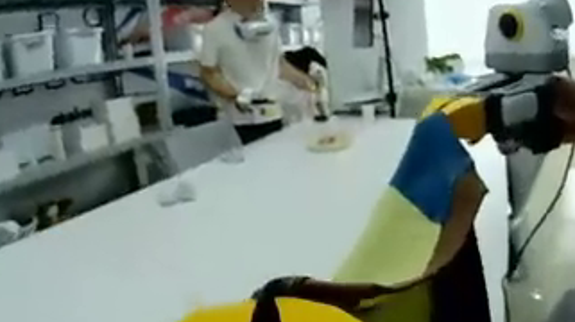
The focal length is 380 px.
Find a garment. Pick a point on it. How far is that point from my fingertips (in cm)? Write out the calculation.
Where the fingertips would meet: at (259, 272), depth ~ 12.4 cm
Garment: at (249, 63), depth ~ 197.9 cm
Forward = object depth - fingertip depth = 197.9 - 12.4 = 185.5 cm
Right of the fingertips ~ -8.5 cm
Down from the fingertips ~ -37.9 cm
Distance = sqrt(forward**2 + right**2 + down**2) = sqrt(185.5**2 + (-8.5)**2 + (-37.9)**2) = 189.5 cm
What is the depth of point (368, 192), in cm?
109.6
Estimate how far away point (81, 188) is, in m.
2.660
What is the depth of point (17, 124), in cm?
233.4
